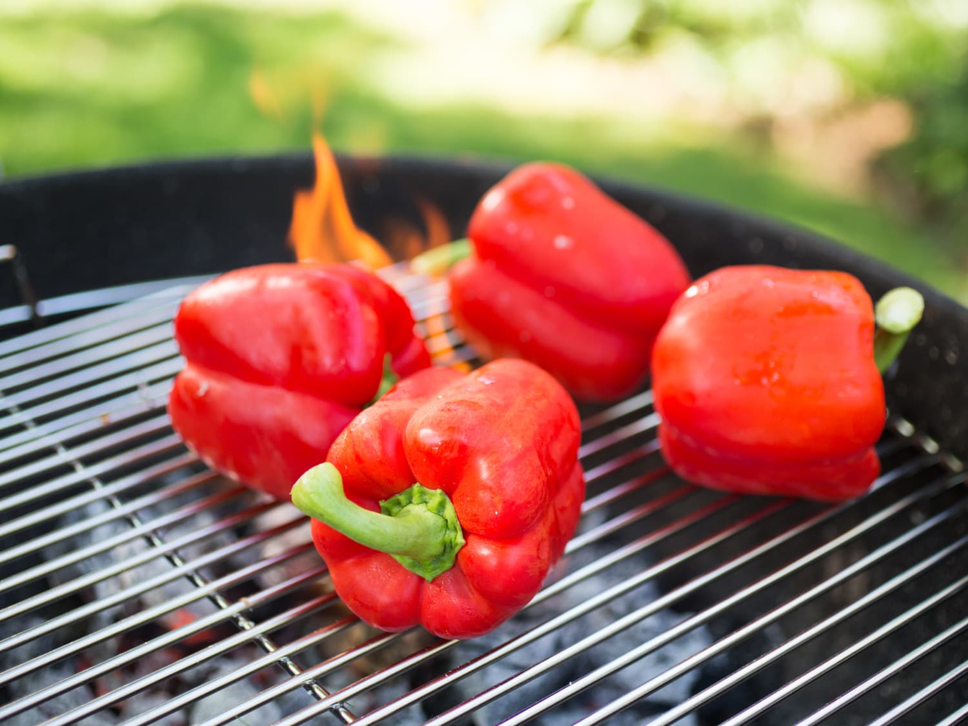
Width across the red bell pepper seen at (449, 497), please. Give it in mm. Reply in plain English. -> The real width of the red bell pepper seen at (449, 497) is roughly 93 mm.
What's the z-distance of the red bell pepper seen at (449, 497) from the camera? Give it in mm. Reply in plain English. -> The red bell pepper seen at (449, 497) has a depth from the camera of 428 mm.
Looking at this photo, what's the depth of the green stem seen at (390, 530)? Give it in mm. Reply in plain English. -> From the look of it, the green stem seen at (390, 530) is 412 mm from the camera.
